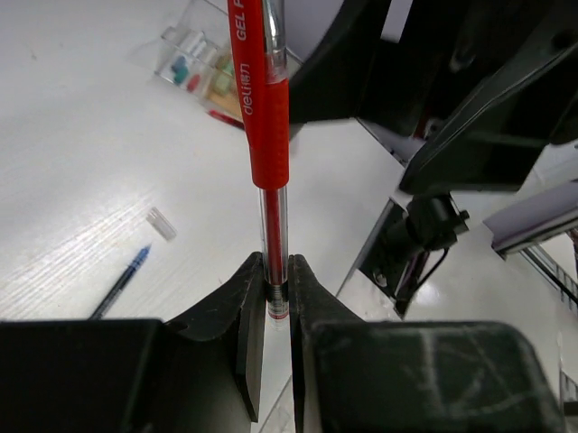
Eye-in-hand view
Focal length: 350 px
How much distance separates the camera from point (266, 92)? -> Estimated at 8.4 cm.
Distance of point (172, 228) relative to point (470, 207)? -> Looks like 40.6 cm.
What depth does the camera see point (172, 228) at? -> Looks like 43.0 cm.
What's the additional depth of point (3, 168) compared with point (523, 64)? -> by 23.4 cm
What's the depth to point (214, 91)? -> That's 57.0 cm.
